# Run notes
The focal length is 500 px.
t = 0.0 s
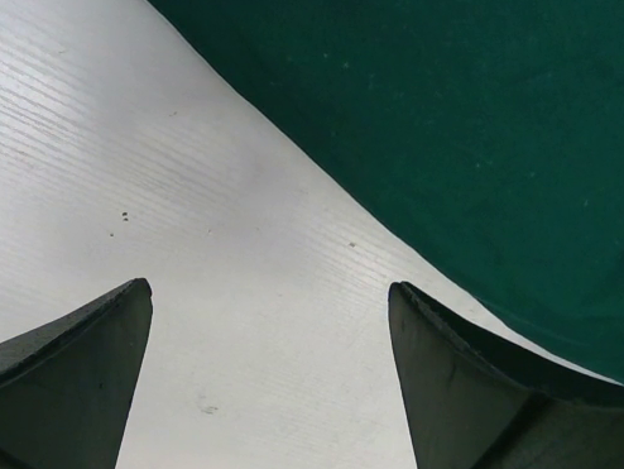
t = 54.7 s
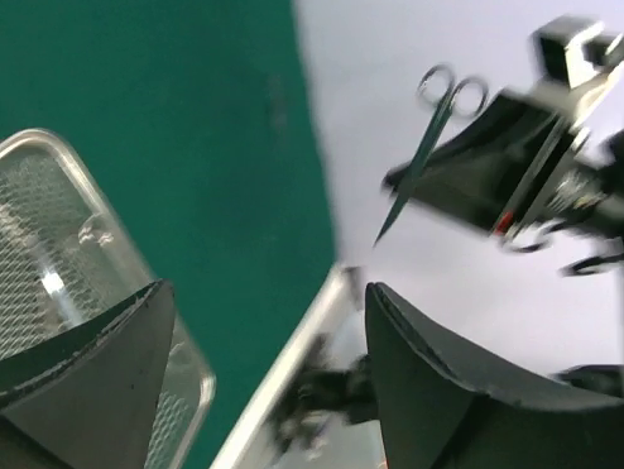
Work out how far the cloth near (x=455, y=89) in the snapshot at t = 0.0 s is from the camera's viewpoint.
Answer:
It's roughly 22.0 cm from the lens.
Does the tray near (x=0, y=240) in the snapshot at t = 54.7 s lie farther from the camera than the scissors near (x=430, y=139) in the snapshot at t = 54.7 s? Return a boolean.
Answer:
false
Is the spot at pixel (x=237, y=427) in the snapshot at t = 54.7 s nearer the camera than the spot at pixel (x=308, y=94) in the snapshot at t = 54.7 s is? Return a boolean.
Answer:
true
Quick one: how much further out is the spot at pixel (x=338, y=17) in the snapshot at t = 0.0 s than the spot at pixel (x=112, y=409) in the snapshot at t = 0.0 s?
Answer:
Looks like 8.0 cm.
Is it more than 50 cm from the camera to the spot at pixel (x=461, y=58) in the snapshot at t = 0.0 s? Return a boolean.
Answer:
false
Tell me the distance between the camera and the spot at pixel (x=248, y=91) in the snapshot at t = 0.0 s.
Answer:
Around 20.1 cm.
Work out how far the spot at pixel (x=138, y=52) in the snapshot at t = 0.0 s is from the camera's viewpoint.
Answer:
18.3 cm, roughly.
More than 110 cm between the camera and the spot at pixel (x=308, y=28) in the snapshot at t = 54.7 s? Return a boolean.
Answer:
false
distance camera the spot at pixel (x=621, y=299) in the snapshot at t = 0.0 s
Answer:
Roughly 31.5 cm from the viewpoint.
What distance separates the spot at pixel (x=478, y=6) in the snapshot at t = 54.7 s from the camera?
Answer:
Looks like 73.6 cm.
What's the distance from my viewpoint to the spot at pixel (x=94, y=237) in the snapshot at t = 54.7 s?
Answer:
About 29.9 cm from the camera.
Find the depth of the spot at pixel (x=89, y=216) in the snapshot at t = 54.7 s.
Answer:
29.6 cm from the camera.
